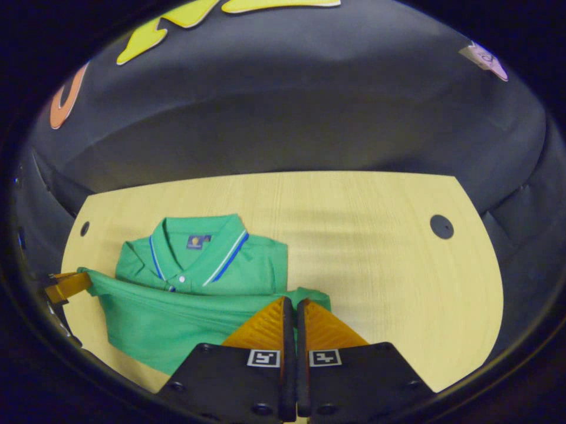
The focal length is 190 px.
Relative to the camera, is point (349, 261) farther off than point (131, 206)? Yes or no? Answer: no
Length of the straight line joining point (340, 325) and point (131, 206)? Answer: 469 mm
Can you measure point (378, 239) to point (286, 357)? Answer: 234 mm
Range to point (232, 155)? Answer: 315 mm
What distance is point (263, 124) from the camera at? Answer: 257 mm
As seen in the photo, which lies farther from the camera: point (378, 239) or point (340, 325)? Answer: point (378, 239)
